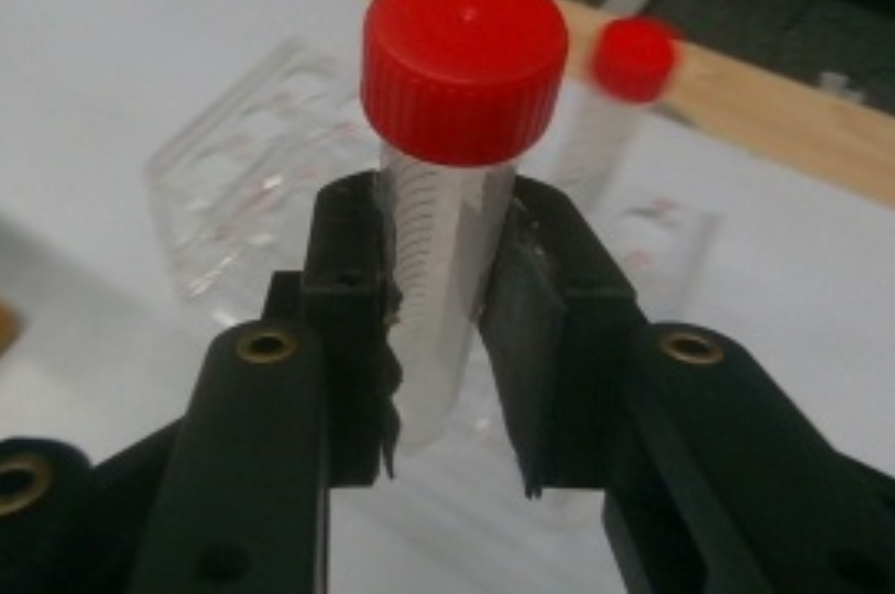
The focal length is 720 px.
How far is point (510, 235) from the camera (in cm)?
8.7
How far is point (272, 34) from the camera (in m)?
0.378
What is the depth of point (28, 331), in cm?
25.9
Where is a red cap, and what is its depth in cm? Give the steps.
Location: (467, 41)
Opposite edges: (364, 64), (563, 64)
Apparent size = 563 - 364 = 199 px
True size: about 1.6 cm
Distance = focal length * true size / apparent size = 720 * 1.6 / 199 = 5.8 cm
